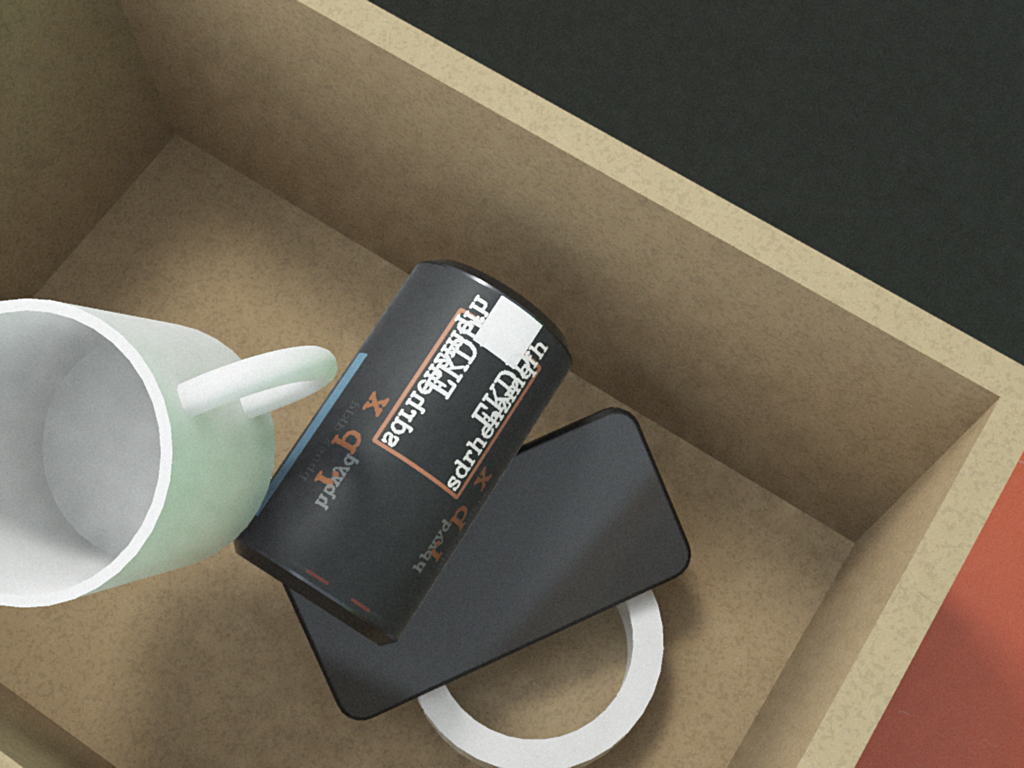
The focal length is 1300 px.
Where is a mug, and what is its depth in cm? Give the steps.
Position in the image: (111, 445)
Opposite edges: (169, 323), (169, 570)
Span in pixels = 570 - 323 = 247 px
Actual span ≈ 7.4 cm
Depth = focal length * actual span / span in pixels = 1300 * 7.4 / 247 = 38.9 cm
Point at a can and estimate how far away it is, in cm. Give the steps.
Position in the image: (407, 447)
Opposite edges: (309, 599), (507, 287)
Span in pixels = sqrt((507 - 309)^2 + (599 - 287)^2) = 370 px
Actual span ≈ 12.0 cm
Depth = focal length * actual span / span in pixels = 1300 * 12.0 / 370 = 42.2 cm
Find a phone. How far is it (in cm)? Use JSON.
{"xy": [520, 566], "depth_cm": 48.1}
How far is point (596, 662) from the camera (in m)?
0.514
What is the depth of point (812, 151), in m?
1.061
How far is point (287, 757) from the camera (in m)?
0.500
